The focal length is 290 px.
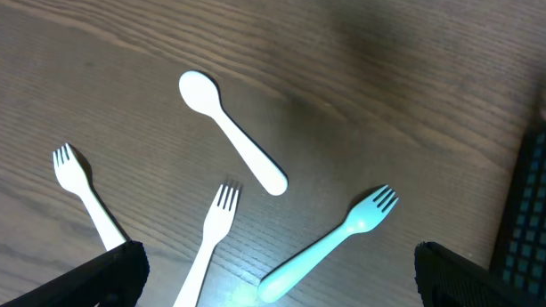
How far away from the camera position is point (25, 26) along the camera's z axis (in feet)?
1.08

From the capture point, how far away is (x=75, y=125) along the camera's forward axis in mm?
309

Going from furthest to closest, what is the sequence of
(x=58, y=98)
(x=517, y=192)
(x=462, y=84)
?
(x=58, y=98) > (x=462, y=84) > (x=517, y=192)

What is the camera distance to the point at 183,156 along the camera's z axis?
0.967 ft

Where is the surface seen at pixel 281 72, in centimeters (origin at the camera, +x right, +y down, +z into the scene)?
(0.8, -8.3, 29.8)

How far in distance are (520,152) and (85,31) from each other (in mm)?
468

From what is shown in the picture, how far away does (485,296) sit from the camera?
2.44 inches

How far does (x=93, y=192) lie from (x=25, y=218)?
78 mm

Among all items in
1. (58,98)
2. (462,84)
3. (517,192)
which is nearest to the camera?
(517,192)

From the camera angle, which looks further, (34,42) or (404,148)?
(34,42)

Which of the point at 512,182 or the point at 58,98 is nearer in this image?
the point at 512,182

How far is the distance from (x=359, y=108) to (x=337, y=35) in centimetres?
8.1

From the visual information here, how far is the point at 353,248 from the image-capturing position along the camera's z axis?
27.0 centimetres

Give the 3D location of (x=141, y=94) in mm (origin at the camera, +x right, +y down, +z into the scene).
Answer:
(-140, -62, 307)

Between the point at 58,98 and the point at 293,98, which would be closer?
the point at 293,98

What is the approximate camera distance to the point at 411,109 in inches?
11.14

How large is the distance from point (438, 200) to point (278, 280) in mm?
169

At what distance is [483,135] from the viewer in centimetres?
27.4

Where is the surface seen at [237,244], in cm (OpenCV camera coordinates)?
(-3.4, 8.8, 27.9)

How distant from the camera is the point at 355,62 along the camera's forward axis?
293 millimetres

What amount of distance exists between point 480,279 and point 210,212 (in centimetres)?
24.6

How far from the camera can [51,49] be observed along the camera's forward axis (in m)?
0.32

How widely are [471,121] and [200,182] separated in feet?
0.89
